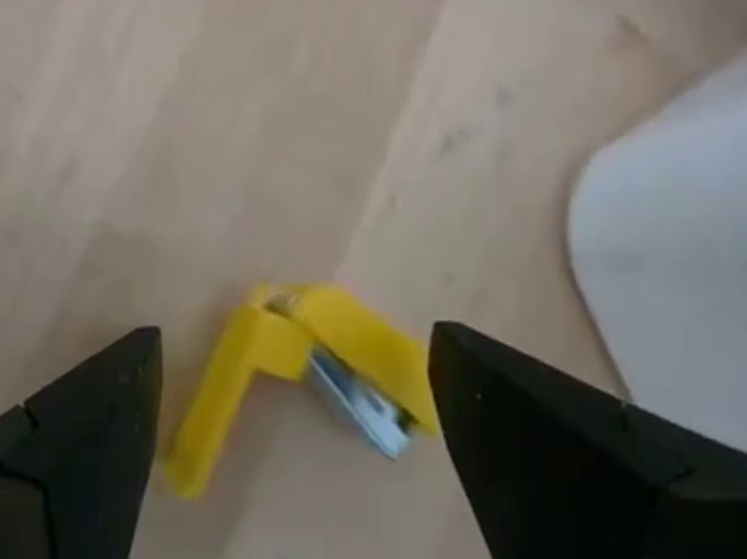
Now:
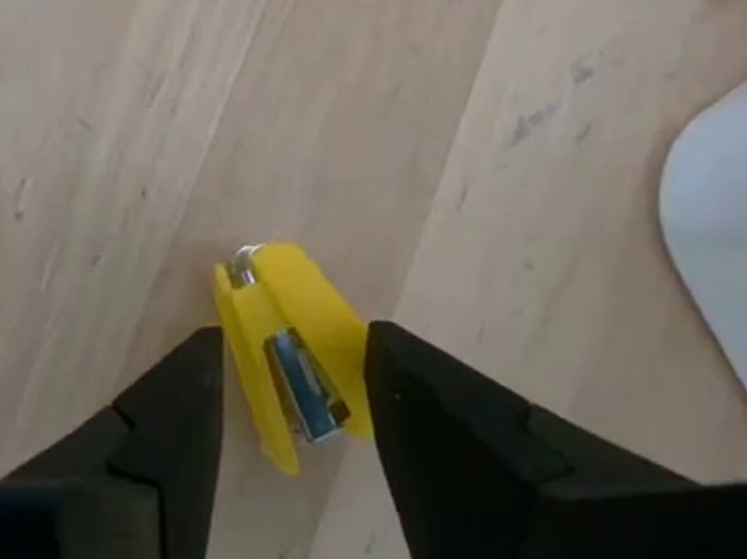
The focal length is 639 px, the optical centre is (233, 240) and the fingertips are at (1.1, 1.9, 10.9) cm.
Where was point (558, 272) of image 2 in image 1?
[476, 287]
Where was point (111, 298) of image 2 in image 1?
[27, 284]
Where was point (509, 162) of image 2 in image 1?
[435, 174]
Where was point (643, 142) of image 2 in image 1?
[553, 168]
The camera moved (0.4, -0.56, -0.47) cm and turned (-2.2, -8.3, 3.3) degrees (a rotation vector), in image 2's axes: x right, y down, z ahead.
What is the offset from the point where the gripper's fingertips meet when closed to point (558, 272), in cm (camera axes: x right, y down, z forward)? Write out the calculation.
In image 1: (476, 287)
Lens distortion: small
Corrected for the turn = (476, 287) rotated by (2.2, 8.3, -3.3) degrees = (590, 247)
Shift in x = 590 - 558 = 32 px
Pixels from centre = 590 - 233 = 357 px
Depth = (focal length * move right - pixels from centre * move ahead) / shift = (639 * 0.4 - 357 * (-0.47)) / 32 = (255.6 - (-167.79)) / 32 = 423.39 / 32 = 13.2 cm
Right of the camera = (x - centre x) * depth / focal length = (558 - 233) * 13.2 / 639 = 6.7 cm
Down from the camera = (y - centre y) * depth / focal length = (272 - 240) * 13.2 / 639 = 0.7 cm
From the fingertips = (right, down, depth) - fingertips = (6.7, 0.7, 13.2) - (1.1, 1.9, 10.9) = (5.6, -1.2, 2.3) cm
Is that point where the fingertips would close? no
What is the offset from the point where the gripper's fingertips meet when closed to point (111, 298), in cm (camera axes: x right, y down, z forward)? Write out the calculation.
In image 1: (27, 284)
Lens distortion: small
Corrected for the turn = (27, 284) rotated by (2.2, 8.3, -3.3) degrees = (128, 267)
Shift in y = 267 - 298 = -31 px
Pixels from centre = 267 - 240 = 27 px
Depth = (focal length * move down - pixels from centre * move ahead) / shift = (639 * (-0.56) - 27 * (-0.47)) / (-31) = (-357.84 - (-12.69)) / (-31) = -345.15 / (-31) = 11.1 cm
Right of the camera = (x - centre x) * depth / focal length = (111 - 233) * 11.1 / 639 = -2.1 cm
Down from the camera = (y - centre y) * depth / focal length = (298 - 240) * 11.1 / 639 = 1.0 cm
From the fingertips = (right, down, depth) - fingertips = (-2.1, 1.0, 11.1) - (1.1, 1.9, 10.9) = (-3.2, -0.9, 0.2) cm
Is that point where the fingertips would close? maybe
